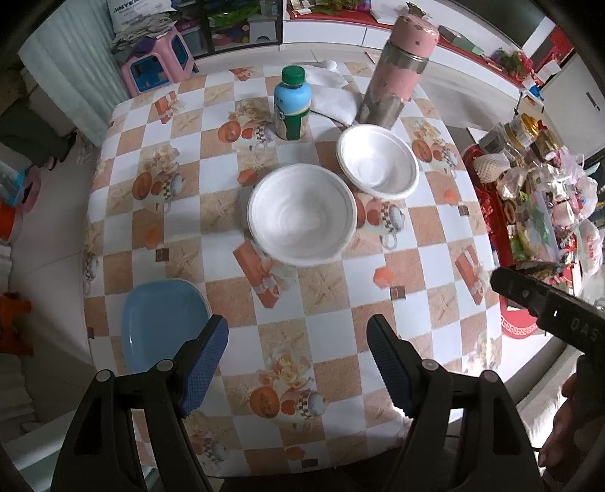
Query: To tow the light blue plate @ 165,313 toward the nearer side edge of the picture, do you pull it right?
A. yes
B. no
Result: B
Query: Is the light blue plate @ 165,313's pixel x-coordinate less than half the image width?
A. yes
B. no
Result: A
